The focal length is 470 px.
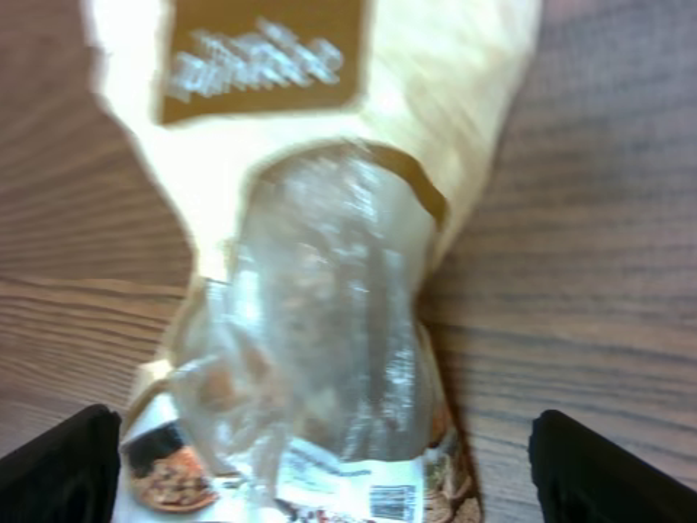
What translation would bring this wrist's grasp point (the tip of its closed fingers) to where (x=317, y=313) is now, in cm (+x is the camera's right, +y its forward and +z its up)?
(-0.6, 3.7, 2.0)

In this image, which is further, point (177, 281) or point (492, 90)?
point (177, 281)

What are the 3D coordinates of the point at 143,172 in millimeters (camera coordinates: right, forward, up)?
(-94, 213, 41)

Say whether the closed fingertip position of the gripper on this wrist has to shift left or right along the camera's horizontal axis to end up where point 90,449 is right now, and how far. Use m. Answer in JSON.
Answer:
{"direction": "left", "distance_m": 0.044}

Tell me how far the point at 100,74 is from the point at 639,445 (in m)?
0.262

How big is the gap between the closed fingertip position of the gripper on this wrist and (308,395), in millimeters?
45

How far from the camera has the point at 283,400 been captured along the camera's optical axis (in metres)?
0.143

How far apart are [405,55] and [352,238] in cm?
4.7

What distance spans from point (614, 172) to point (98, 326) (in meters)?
0.242

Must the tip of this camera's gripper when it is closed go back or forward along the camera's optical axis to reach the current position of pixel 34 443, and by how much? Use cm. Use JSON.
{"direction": "back", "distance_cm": 2.2}

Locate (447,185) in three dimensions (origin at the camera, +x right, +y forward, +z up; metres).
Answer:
(0.027, 0.128, 0.021)

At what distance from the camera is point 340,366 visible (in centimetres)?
13.3

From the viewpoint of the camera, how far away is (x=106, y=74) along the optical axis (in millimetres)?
211

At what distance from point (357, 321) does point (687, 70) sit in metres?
0.116

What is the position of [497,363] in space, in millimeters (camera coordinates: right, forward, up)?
(53, 168, -36)

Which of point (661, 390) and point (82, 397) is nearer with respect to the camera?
point (661, 390)

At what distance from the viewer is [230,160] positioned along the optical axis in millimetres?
131

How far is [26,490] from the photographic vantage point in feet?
0.218

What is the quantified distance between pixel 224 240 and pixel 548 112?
108 mm

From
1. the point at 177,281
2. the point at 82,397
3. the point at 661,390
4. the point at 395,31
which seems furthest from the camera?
the point at 82,397

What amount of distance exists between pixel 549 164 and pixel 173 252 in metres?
0.160

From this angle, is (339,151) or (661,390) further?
(661,390)

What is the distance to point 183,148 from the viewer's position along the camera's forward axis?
13.4 cm

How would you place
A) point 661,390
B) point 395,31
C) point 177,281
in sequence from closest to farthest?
point 395,31 → point 661,390 → point 177,281

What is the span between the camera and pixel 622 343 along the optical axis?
5.98 inches

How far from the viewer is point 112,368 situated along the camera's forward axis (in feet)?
0.804

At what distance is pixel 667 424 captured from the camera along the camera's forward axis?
0.151m
